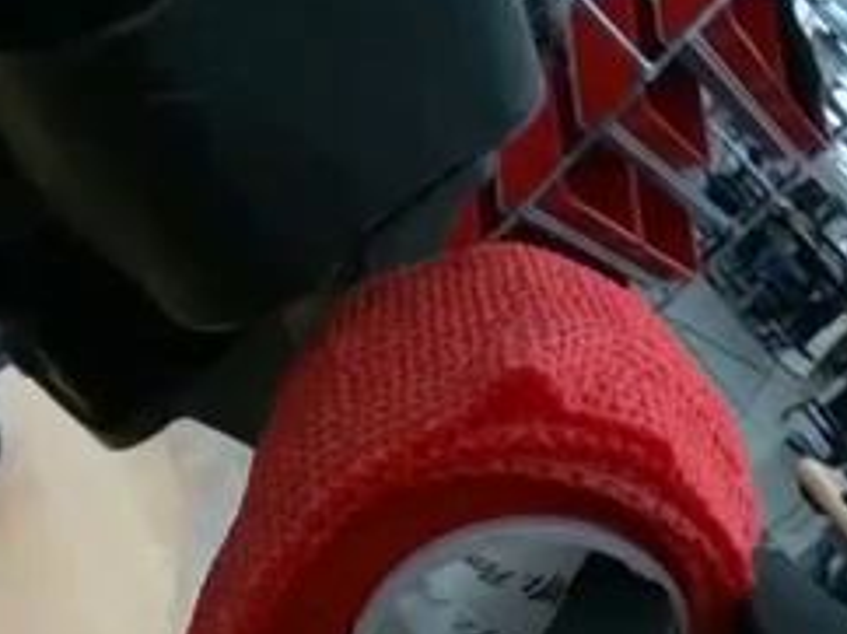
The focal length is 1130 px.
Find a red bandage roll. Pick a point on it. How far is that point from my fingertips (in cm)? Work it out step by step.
Where the fingertips would meet: at (701, 587), depth ≈ 10.9 cm
Red bandage roll: at (463, 516), depth ≈ 9.0 cm
Forward = object depth − fingertip depth = 9.0 − 10.9 = -1.9 cm
Right of the fingertips ≈ -2.1 cm
Down from the fingertips ≈ -0.9 cm
Straight-line distance = √(forward² + right² + down²) = √((-1.9)² + (-2.1)² + (-0.9)²) = 3.0 cm
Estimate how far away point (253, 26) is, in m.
0.096
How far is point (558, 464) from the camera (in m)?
0.089
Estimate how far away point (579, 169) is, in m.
3.188
